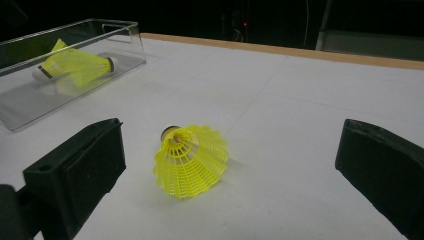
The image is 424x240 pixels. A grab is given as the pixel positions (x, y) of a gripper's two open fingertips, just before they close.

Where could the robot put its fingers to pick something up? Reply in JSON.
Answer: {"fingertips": [[145, 162], [241, 144]]}

